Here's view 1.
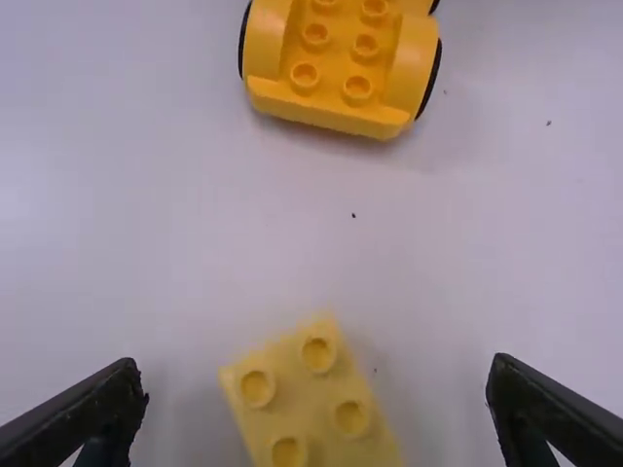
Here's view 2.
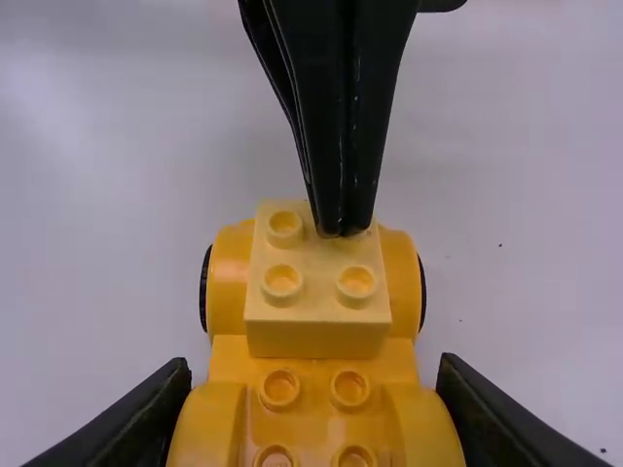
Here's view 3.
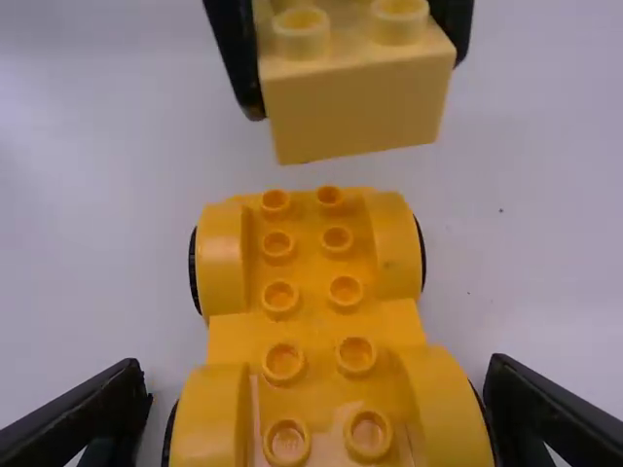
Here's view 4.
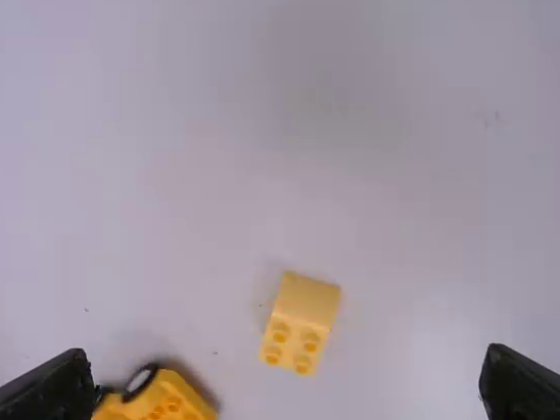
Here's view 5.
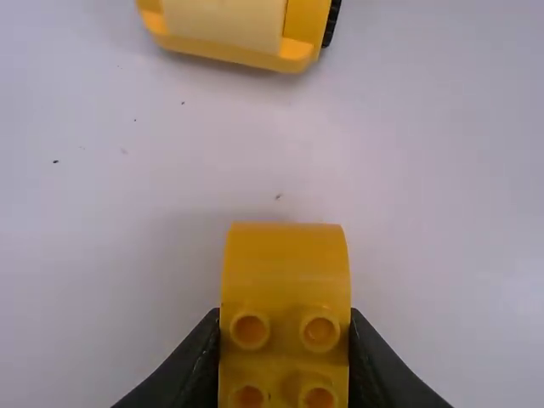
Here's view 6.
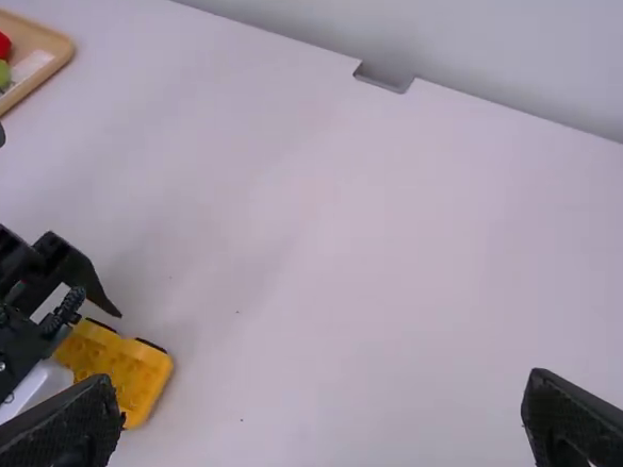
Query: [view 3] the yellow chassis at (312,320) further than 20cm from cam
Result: no
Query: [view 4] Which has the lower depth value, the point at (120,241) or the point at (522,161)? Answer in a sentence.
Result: Out of the point at (120,241) and the point at (522,161), closest to the camera is the point at (522,161).
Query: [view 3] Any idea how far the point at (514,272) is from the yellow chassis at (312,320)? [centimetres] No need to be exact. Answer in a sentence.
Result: From the point at (514,272) to the yellow chassis at (312,320) it is 8cm.
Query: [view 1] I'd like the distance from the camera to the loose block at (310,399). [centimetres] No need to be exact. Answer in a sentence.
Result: From where the picture was taken, the loose block at (310,399) is about 9cm away.
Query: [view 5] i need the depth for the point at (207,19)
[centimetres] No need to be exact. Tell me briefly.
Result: From the lens, the point at (207,19) is about 9cm away.
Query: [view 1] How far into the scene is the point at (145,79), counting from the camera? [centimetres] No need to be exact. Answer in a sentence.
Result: From where the picture was taken, the point at (145,79) is about 14cm away.
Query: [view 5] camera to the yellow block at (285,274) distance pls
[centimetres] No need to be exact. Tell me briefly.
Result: The scene depth at the yellow block at (285,274) is 8cm.
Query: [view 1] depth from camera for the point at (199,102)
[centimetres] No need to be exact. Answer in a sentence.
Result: The image puts the point at (199,102) at a depth of 14cm.
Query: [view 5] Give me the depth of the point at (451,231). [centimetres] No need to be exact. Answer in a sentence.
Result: Judging by eye, the point at (451,231) is 12cm from the camera.
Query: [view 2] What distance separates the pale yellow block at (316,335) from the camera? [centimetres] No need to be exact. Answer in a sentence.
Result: The distance between the lens and the pale yellow block at (316,335) is 9cm.
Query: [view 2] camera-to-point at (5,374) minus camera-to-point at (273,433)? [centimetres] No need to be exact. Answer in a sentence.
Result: The additional distance from the camera to the point at (5,374), beyond the point at (273,433), is 3cm.
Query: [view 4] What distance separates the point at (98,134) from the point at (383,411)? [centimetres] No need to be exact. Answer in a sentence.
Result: The direct distance between the point at (98,134) and the point at (383,411) works out to 23cm.
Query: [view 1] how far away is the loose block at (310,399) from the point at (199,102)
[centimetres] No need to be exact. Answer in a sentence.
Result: Going straight from the point at (199,102) to the loose block at (310,399) covers 11cm.
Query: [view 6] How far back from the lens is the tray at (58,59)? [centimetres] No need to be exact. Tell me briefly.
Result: The depth of the tray at (58,59) is 51cm.
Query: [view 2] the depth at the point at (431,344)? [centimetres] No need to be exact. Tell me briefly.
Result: The point at (431,344) lies at roughly 12cm from the camera.
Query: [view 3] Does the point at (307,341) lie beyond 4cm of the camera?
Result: yes
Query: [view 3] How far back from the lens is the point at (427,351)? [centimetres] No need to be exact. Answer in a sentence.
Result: Looking through the camera, the point at (427,351) is about 8cm away.
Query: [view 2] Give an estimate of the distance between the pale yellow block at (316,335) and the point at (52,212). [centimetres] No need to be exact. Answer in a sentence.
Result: A straight line from the pale yellow block at (316,335) to the point at (52,212) would be 13cm long.
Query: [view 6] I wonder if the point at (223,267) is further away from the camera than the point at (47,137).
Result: no
